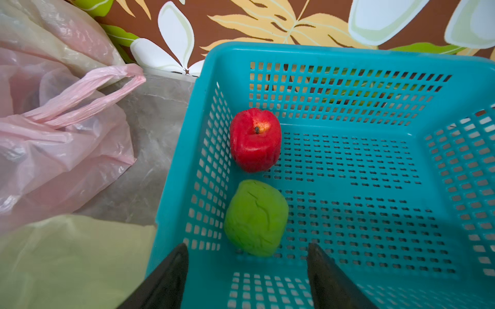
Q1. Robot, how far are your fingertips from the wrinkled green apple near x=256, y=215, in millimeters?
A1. I'd put it at 73 millimeters.

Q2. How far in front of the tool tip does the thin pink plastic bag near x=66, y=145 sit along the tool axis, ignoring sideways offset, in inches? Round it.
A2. 4 inches in the pointing direction.

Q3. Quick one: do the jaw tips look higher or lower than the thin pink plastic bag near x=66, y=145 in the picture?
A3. The jaw tips are lower in the picture.

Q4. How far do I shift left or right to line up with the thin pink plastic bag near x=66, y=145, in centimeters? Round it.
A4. From here, 19 centimeters left.

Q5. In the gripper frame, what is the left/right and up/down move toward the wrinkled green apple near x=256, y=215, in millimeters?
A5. Move 9 millimeters right and 36 millimeters down.

